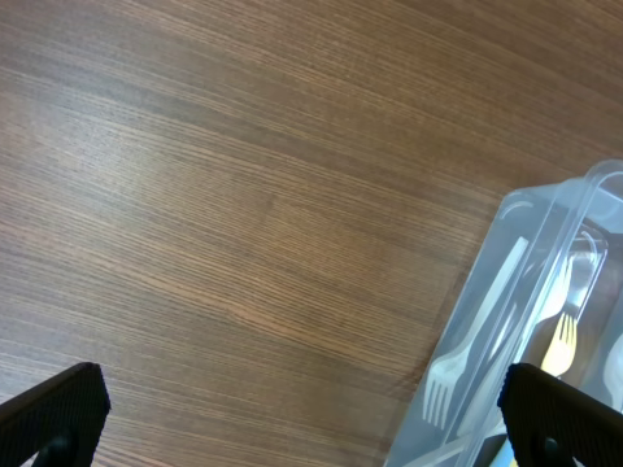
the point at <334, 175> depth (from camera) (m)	0.324
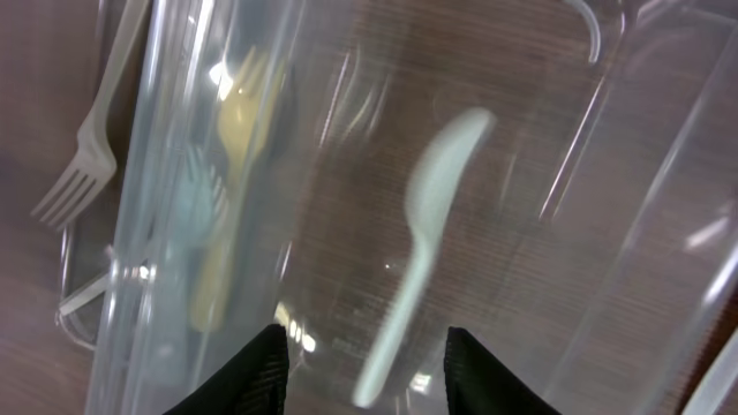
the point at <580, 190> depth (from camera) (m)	0.174
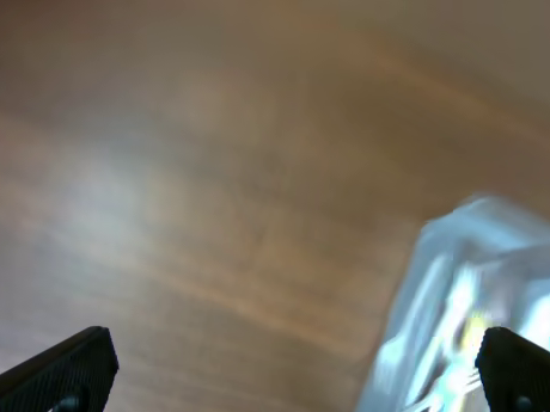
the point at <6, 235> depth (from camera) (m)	0.397
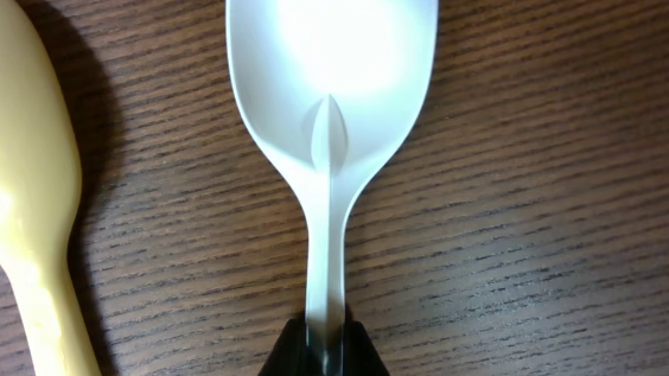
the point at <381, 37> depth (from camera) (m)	0.077
